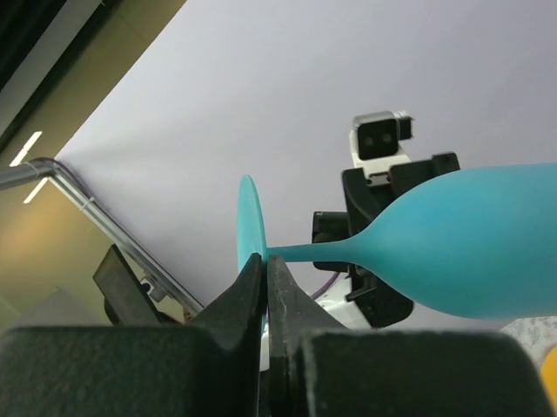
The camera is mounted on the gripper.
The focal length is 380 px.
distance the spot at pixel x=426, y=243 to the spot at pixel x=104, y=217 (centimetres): 81
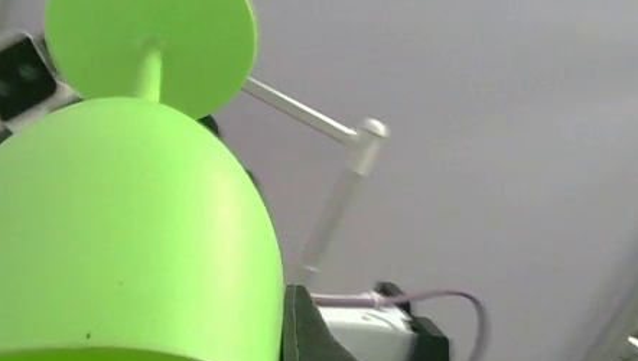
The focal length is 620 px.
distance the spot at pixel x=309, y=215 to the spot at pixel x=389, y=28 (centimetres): 29
